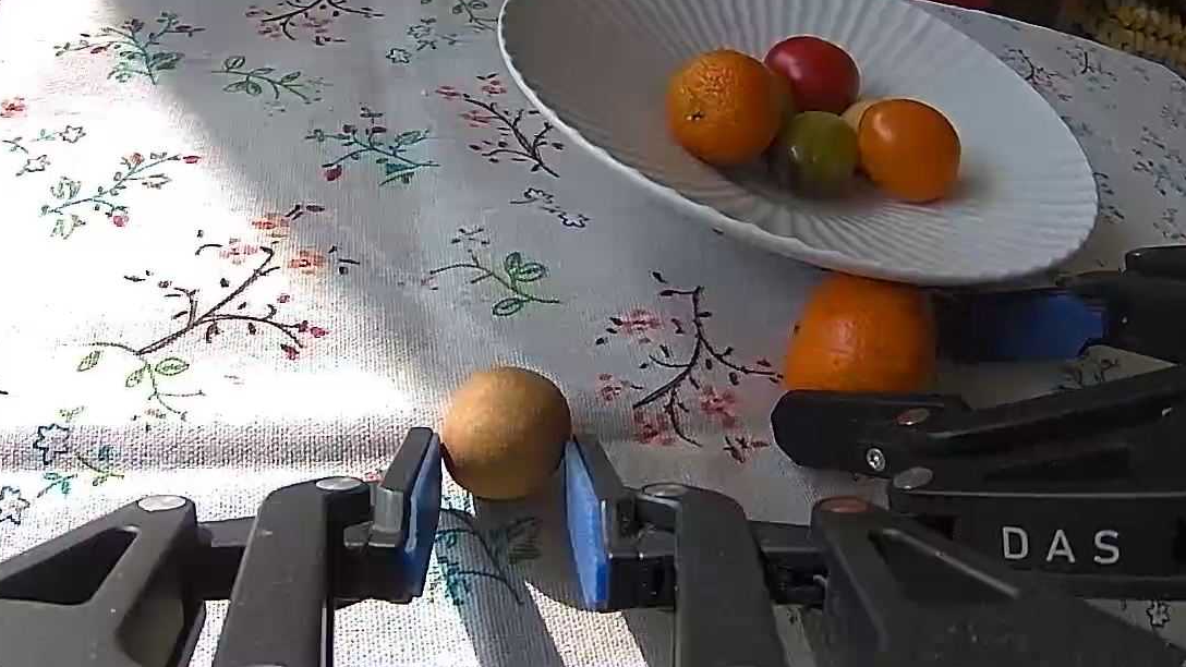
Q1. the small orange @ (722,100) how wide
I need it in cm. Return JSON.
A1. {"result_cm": 3.7}

